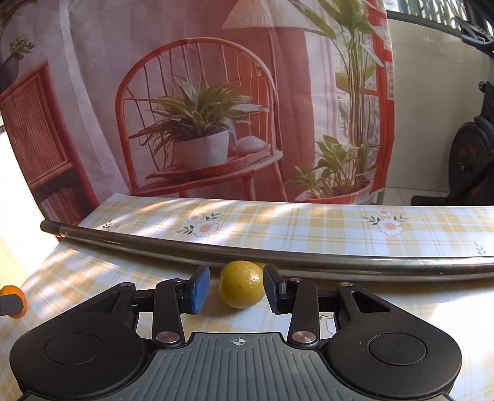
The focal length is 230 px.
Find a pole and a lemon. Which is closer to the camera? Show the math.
Pole: pixel (278, 256), depth ~ 23.1 cm
Lemon: pixel (242, 284), depth ~ 20.2 cm
Depths: 20.2 < 23.1
Closer: lemon
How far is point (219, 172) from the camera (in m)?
0.609
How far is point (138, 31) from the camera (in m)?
0.362
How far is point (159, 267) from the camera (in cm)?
28.7
